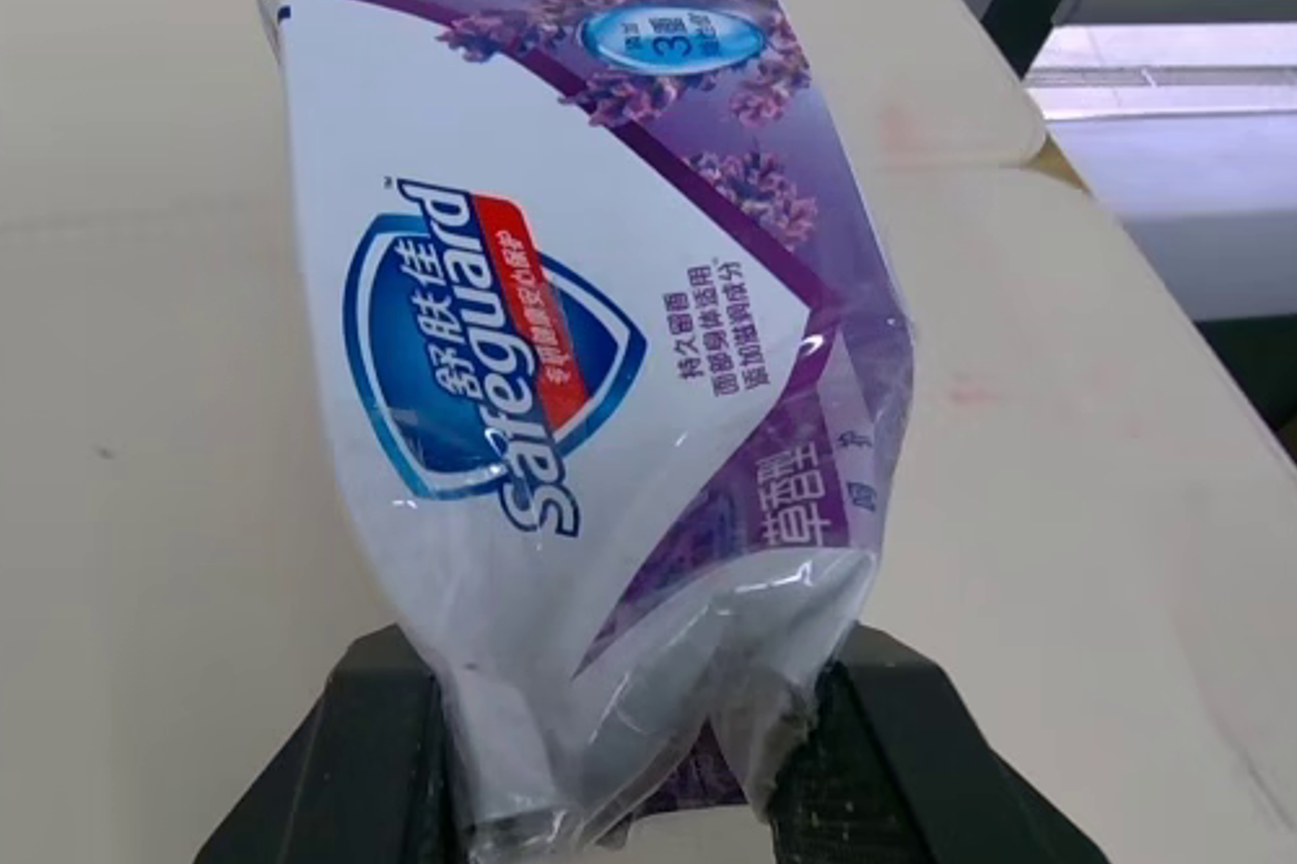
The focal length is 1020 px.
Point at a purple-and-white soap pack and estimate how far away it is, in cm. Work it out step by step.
Location: (613, 336)
Endpoints: (324, 421), (892, 286)
Size in pixels = sqrt((892 - 324)^2 + (421 - 286)^2) = 584 px
Actual size: about 5.6 cm
Depth = focal length * actual size / size in pixels = 1020 * 5.6 / 584 = 9.8 cm
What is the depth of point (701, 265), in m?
0.10
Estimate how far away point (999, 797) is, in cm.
6.5
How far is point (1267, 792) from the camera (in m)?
0.14
